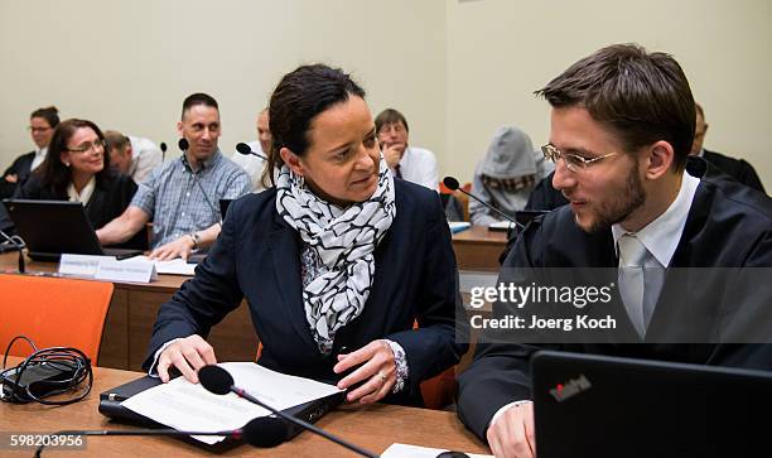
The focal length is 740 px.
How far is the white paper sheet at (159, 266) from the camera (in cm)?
292.0
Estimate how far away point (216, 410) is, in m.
1.296
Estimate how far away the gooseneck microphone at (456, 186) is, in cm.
234.7
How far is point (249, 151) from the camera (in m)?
2.756
